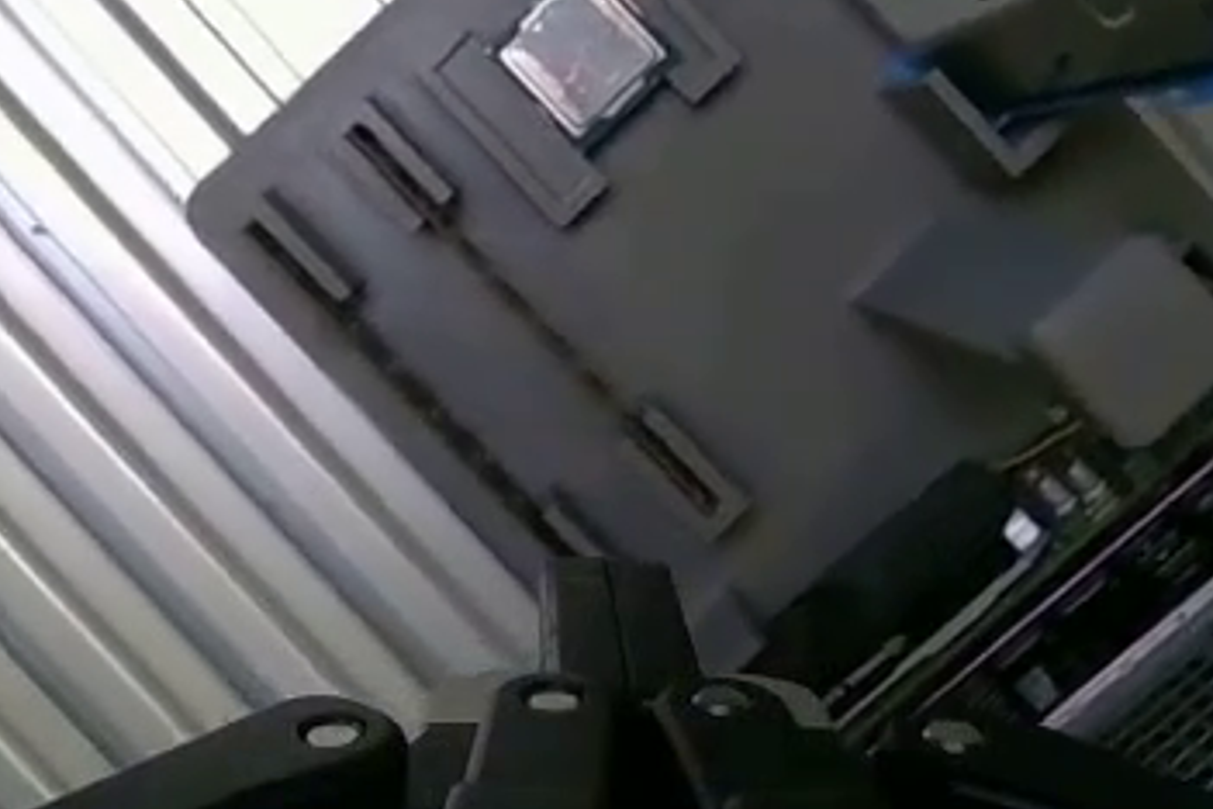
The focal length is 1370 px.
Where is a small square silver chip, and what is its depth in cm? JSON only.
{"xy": [585, 53], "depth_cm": 35.0}
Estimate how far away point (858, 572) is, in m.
0.334
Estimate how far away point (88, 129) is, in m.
0.370
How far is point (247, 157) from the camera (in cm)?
36.3
